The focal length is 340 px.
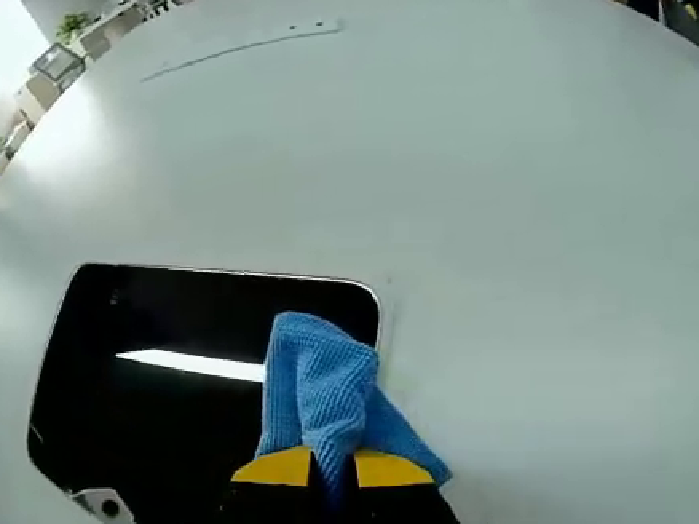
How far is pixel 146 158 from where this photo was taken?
0.256m

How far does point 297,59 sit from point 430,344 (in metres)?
0.307

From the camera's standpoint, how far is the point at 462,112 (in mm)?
223

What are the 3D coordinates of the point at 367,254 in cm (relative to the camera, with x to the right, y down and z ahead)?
(0.9, -0.4, 17.0)

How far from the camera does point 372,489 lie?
0.240 feet

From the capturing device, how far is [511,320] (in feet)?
0.473

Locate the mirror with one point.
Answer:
(168, 390)

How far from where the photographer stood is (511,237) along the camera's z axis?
16.6 cm

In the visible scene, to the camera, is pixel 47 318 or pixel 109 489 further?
pixel 47 318

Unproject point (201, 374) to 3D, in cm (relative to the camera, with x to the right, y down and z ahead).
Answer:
(-7.1, 5.4, 14.4)

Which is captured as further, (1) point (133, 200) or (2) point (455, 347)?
(1) point (133, 200)

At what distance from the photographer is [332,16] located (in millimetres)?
367

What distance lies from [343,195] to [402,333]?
8.8 centimetres

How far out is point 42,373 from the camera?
0.156 meters

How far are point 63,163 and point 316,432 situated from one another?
46.6cm

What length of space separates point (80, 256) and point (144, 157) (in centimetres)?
10.9

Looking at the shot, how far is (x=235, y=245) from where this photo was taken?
0.609ft

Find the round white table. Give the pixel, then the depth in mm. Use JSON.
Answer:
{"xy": [505, 198], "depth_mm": 179}

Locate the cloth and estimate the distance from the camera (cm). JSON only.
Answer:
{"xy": [321, 390], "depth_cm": 10.6}

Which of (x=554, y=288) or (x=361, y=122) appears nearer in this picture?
(x=554, y=288)
